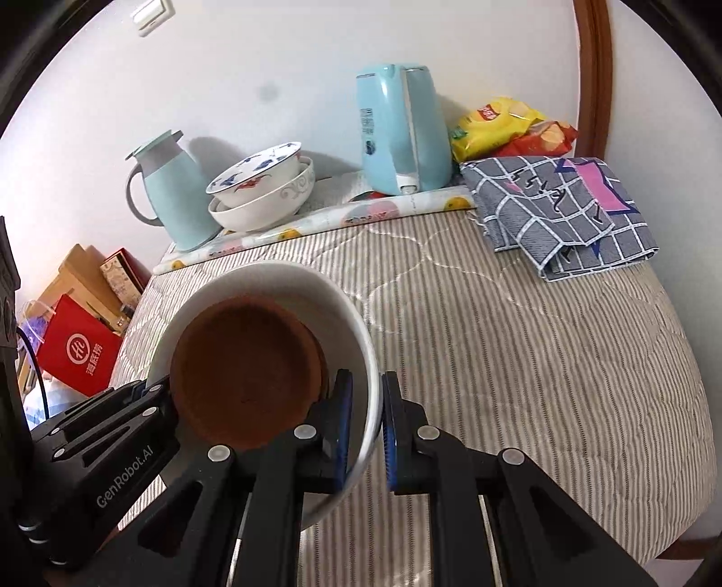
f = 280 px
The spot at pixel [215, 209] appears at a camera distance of 40.7 centimeters.
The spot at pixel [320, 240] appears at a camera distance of 38.7 centimeters.
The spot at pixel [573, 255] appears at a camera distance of 26.8 centimeters.
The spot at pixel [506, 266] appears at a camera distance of 29.7 centimeters.
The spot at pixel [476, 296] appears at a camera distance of 28.1 centimeters.
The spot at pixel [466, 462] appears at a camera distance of 6.4 centimeters.
